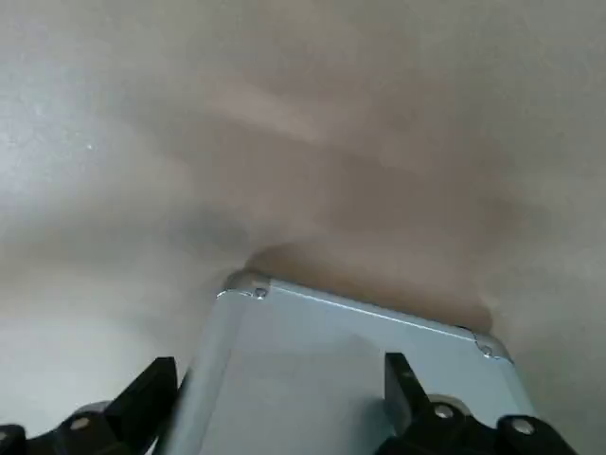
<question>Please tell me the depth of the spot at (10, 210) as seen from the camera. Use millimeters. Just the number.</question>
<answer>197</answer>
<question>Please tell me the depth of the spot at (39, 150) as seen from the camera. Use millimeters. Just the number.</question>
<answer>177</answer>
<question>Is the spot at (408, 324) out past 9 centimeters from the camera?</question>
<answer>yep</answer>
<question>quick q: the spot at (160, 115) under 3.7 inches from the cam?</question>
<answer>nope</answer>
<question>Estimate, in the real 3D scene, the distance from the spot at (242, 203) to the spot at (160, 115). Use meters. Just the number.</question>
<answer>0.054</answer>
